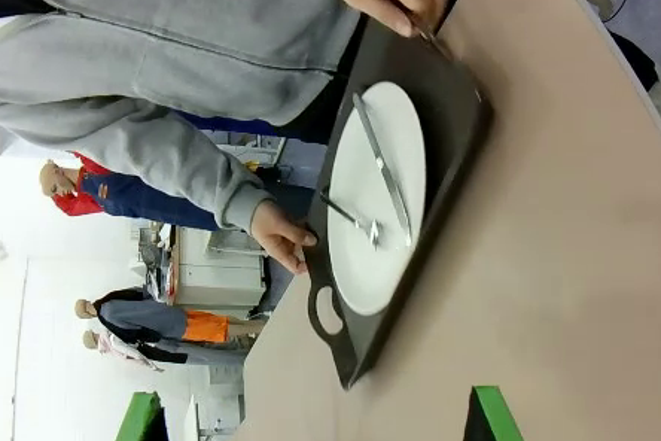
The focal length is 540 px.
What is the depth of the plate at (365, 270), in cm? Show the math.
Physical size ≈ 25.3 cm
Opposite edges: (360, 313), (392, 84)
Size in the image = √((392 - 360)² + (313 - 84)²) = 231 px
Distance from the camera = focal length · physical size / size in the image = 540 · 25.3 / 231 = 59.1 cm
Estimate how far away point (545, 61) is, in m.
0.362
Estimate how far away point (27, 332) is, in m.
4.622
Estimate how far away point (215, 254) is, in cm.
468.1
